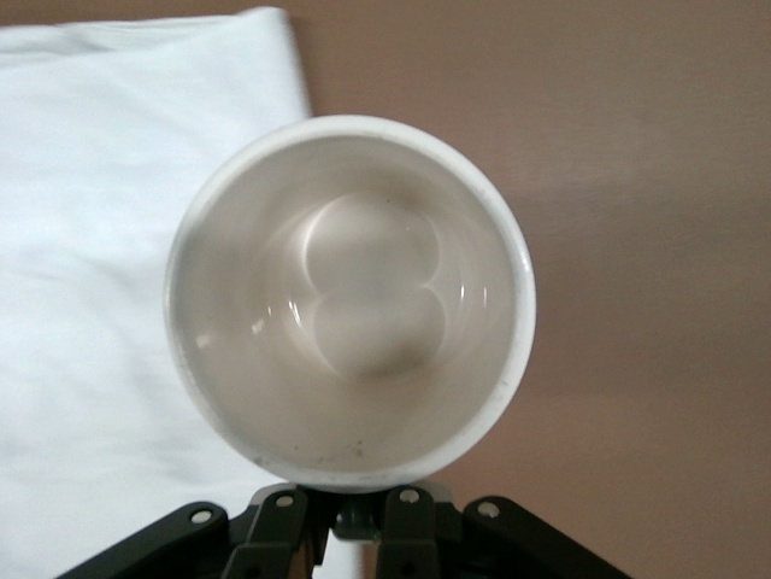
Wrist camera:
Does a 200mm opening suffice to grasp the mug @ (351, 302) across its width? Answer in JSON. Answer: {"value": true}
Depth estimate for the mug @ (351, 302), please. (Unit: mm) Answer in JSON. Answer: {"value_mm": 204}
